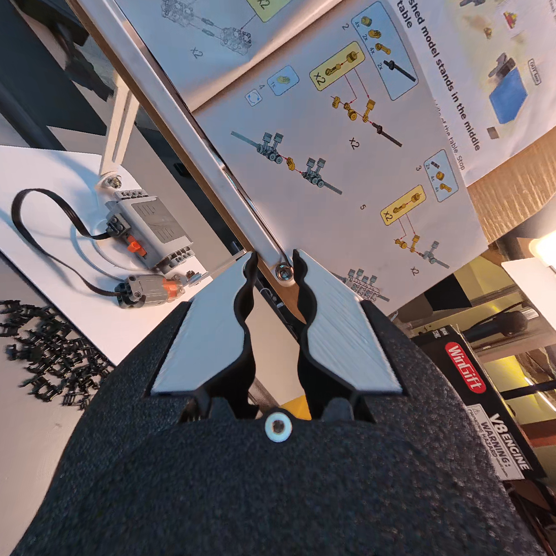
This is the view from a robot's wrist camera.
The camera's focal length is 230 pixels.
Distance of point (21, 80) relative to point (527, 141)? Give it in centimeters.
46 centimeters
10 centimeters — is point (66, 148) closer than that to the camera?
No
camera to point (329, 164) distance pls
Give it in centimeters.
14 centimeters
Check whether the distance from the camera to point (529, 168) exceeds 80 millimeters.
Yes
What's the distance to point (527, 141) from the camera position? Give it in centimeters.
16 centimeters
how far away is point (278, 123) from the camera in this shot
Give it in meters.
0.14 meters
